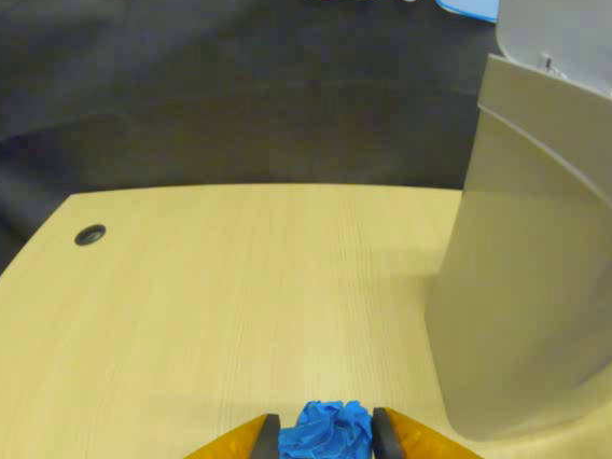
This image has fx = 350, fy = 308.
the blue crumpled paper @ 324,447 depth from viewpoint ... 0.106 m.
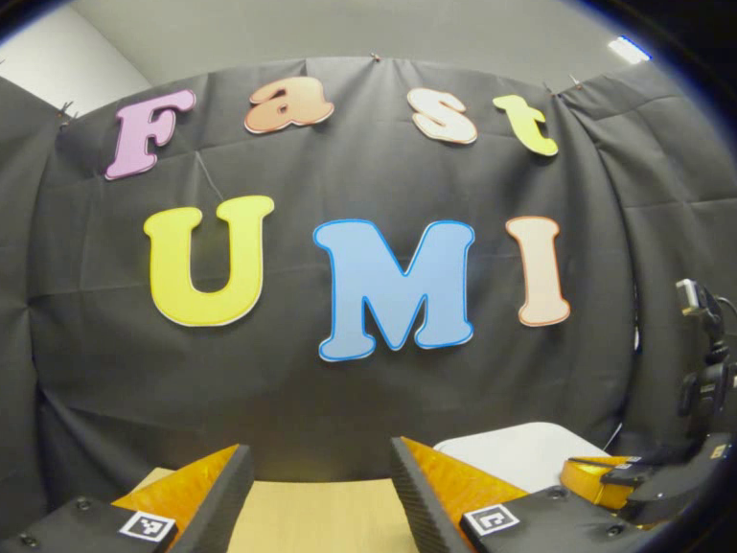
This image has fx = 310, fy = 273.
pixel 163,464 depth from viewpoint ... 0.541 m.
